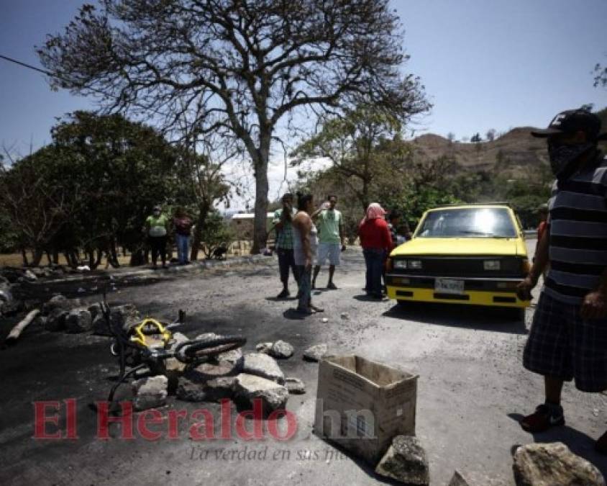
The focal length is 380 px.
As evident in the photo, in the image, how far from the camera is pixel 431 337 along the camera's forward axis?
4.76m

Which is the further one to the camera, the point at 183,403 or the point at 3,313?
the point at 3,313

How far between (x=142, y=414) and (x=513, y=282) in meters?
4.51

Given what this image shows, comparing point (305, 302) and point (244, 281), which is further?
point (244, 281)

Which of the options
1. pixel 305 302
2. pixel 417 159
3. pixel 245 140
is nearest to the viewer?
pixel 305 302

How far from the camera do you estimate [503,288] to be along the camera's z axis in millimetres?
4930

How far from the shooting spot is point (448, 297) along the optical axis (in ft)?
17.3

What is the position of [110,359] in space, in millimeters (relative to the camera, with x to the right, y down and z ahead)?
(-2088, 1260, 4062)

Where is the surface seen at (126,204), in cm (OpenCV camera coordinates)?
(-660, -142, 1399)

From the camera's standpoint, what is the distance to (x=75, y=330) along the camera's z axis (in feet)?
16.5

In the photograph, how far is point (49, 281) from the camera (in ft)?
28.0

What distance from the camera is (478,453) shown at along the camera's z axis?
8.02 ft

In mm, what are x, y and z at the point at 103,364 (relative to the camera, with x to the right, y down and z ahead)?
(-2096, 1272, 3932)

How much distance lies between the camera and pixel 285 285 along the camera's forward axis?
7008 mm

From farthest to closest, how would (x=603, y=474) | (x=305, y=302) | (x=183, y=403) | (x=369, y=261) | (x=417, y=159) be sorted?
(x=417, y=159), (x=369, y=261), (x=305, y=302), (x=183, y=403), (x=603, y=474)

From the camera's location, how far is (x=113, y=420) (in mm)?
2828

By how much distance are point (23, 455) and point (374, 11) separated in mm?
14599

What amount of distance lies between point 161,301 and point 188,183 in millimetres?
10097

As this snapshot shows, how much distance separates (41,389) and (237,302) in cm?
358

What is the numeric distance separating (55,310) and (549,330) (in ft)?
20.1

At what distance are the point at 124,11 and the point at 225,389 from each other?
13364 millimetres

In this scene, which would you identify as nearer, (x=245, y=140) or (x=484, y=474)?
(x=484, y=474)

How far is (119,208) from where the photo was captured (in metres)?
13.9
